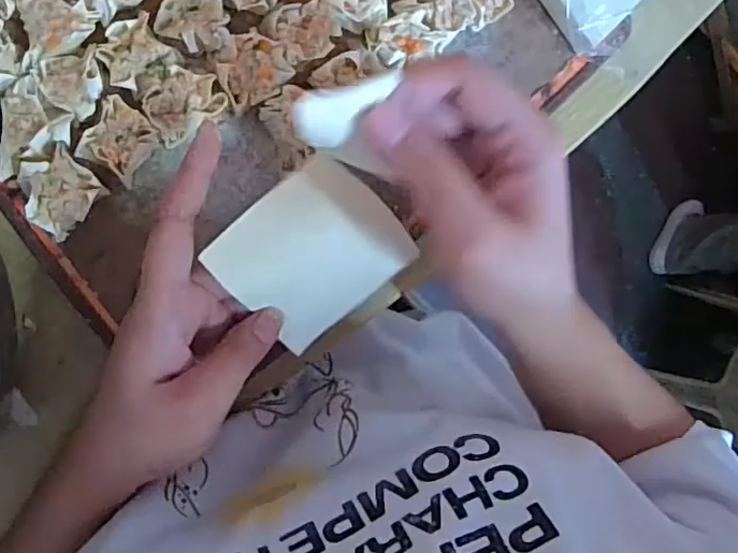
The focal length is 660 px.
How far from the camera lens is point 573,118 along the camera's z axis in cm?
40.2

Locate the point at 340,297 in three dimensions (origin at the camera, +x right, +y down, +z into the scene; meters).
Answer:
(-0.013, 0.010, 0.311)

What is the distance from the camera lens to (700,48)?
1570 mm

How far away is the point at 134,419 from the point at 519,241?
0.556ft

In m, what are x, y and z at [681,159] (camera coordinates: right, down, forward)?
(0.877, -0.283, 1.664)

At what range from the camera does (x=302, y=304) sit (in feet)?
1.00

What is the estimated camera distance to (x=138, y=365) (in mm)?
255

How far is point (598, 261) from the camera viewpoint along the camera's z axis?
5.454ft

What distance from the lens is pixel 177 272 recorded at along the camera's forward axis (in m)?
0.26

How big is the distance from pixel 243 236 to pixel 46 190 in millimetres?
97

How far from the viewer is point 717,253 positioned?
4.971ft

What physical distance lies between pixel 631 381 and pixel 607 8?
0.22 m

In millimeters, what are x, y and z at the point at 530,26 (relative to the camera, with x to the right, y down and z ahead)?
(102, -146, 372)

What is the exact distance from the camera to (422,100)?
237mm

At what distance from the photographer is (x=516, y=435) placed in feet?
0.95
